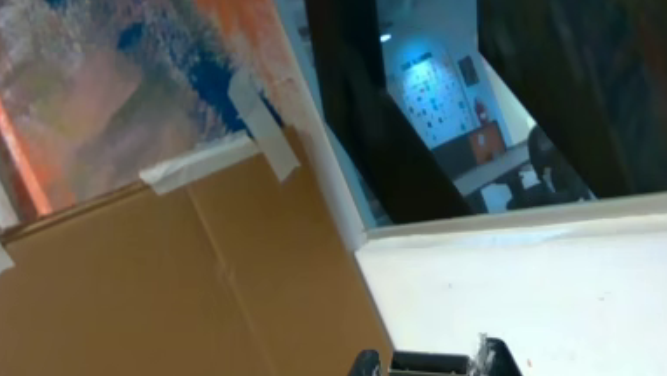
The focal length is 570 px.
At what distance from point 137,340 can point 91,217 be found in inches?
7.31

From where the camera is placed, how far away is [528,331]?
72.8cm

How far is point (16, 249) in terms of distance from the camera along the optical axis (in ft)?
2.666

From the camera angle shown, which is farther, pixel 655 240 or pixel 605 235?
pixel 605 235

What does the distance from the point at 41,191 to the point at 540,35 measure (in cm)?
119.5

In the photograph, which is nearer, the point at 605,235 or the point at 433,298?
the point at 605,235

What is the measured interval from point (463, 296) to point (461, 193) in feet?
0.509

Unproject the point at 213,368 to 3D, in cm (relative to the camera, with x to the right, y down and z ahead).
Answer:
(-17.7, 27.4, 89.2)

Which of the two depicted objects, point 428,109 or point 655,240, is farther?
point 428,109

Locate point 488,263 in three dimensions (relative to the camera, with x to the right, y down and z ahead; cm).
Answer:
(21.1, 10.2, 75.0)

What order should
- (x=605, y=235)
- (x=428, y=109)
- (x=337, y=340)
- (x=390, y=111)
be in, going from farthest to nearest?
(x=337, y=340)
(x=390, y=111)
(x=428, y=109)
(x=605, y=235)

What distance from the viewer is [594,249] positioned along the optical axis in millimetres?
594

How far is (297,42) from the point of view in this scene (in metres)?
1.017

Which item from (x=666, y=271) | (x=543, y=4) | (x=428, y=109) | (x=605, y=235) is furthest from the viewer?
(x=543, y=4)

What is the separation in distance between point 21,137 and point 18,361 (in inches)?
11.69

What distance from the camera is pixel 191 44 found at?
95.3cm

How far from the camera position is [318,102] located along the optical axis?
1021 mm

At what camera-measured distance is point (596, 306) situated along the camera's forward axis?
0.618 m

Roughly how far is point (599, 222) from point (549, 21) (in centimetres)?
104.9

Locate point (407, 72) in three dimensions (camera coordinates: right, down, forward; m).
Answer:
(0.108, -0.164, 0.802)

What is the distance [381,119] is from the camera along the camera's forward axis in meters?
0.886

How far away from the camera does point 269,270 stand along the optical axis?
957mm

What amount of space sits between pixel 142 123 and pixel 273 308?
1.155ft
